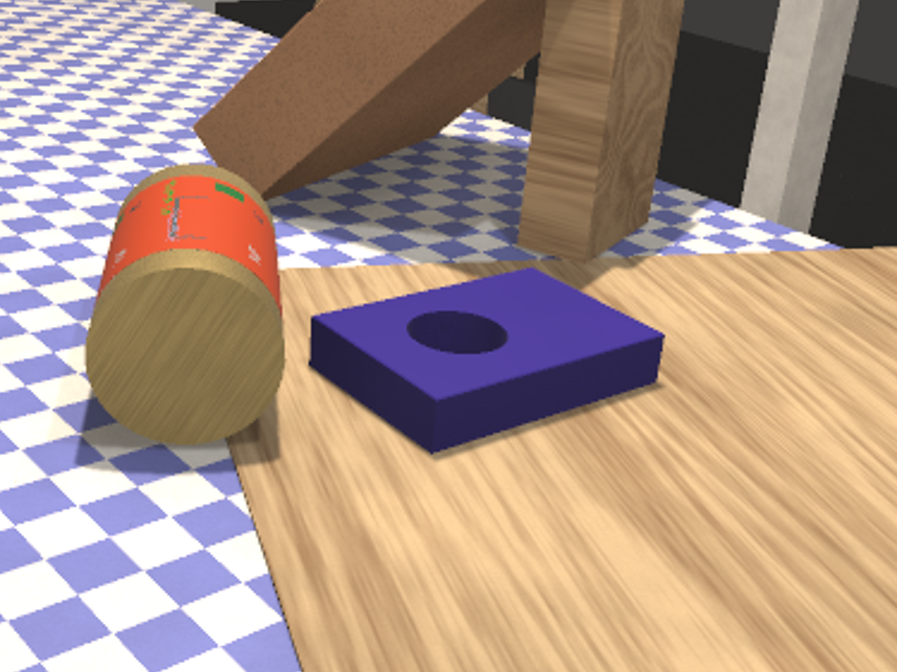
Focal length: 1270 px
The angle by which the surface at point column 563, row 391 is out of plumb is 0°.
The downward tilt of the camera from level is 25°.
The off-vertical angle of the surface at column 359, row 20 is 0°.
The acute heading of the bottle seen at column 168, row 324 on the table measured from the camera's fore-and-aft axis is 11°.
